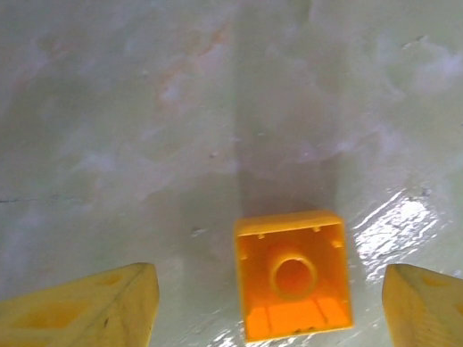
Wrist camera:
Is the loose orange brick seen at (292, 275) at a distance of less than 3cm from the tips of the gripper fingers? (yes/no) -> Yes
